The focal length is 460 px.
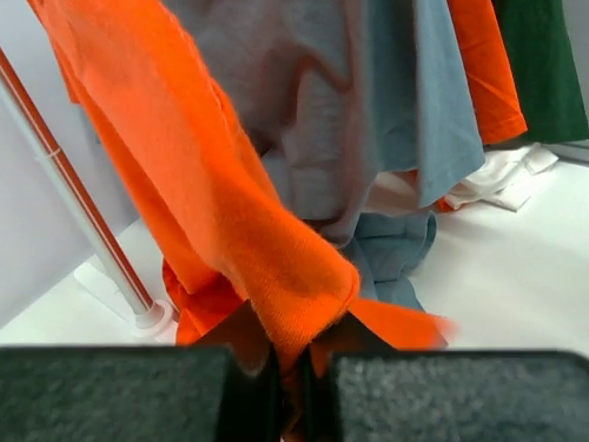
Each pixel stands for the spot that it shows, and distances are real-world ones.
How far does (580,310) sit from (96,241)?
47.1cm

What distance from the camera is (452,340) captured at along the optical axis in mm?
440

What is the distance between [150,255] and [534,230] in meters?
0.510

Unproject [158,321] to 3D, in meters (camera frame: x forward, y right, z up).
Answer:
(0.531, -0.159, -0.116)

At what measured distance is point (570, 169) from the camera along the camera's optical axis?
0.554 metres

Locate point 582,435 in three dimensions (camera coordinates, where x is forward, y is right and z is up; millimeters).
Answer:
(30, 19, -14)

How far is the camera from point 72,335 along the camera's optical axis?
0.596 metres

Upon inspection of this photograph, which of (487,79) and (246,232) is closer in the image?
(246,232)

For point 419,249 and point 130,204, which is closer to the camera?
point 419,249

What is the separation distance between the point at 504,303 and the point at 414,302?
0.088 m

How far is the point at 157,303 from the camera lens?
0.541m

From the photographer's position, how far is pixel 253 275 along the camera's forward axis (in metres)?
0.087

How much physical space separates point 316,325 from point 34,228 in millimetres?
683

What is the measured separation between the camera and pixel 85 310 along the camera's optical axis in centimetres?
62.4

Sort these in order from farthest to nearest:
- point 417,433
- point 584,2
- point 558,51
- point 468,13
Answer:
point 584,2
point 558,51
point 468,13
point 417,433

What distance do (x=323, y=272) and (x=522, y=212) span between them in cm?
51.1

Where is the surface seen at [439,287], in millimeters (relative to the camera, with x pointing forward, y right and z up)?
(487, 154, -70)

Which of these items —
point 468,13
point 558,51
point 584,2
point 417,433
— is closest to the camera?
point 417,433

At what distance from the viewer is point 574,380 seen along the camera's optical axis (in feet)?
0.106

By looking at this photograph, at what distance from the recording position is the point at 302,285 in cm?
8.8

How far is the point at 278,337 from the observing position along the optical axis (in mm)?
85

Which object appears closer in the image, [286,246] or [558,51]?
[286,246]

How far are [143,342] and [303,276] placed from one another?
49.2 centimetres
